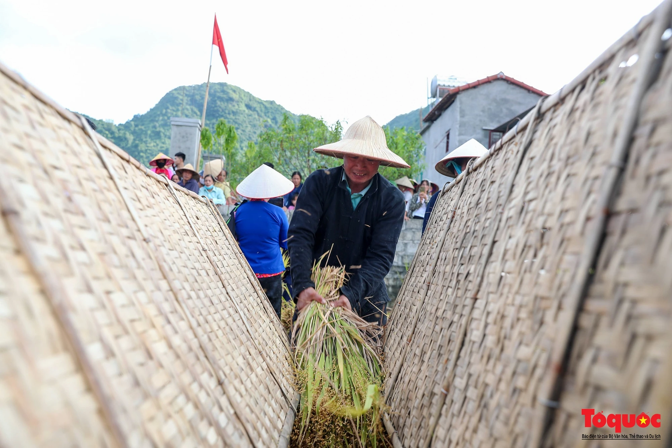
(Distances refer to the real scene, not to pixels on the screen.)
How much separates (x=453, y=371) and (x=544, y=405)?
0.41 m

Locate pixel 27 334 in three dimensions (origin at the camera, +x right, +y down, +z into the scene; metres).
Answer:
(-0.38, 0.14, 0.50)

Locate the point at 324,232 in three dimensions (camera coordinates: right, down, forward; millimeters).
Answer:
(-79, 58, 2762)

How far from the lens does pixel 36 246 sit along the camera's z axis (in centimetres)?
57

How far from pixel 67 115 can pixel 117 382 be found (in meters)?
0.61

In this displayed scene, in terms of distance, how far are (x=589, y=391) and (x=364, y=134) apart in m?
2.33

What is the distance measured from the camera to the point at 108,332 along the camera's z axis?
64 centimetres

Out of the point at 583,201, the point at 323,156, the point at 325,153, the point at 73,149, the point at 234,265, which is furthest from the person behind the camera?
the point at 323,156

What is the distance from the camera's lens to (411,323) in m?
1.64

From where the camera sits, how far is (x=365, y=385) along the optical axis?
5.80 feet

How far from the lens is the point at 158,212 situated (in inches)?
45.9

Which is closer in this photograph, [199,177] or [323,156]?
[199,177]

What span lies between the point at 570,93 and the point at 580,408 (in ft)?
2.20

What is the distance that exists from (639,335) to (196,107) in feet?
197

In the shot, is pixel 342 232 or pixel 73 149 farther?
pixel 342 232

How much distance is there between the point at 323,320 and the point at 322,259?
0.69 metres

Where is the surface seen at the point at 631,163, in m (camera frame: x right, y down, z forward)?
(0.44, -0.09, 0.61)

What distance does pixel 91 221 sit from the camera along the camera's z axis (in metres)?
0.75

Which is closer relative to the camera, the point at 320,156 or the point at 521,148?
the point at 521,148

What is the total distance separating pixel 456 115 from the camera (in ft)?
51.7

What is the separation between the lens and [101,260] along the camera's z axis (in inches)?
28.5

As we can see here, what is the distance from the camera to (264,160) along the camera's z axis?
18.2 meters

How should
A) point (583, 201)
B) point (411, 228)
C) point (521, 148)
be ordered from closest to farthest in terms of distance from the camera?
point (583, 201), point (521, 148), point (411, 228)
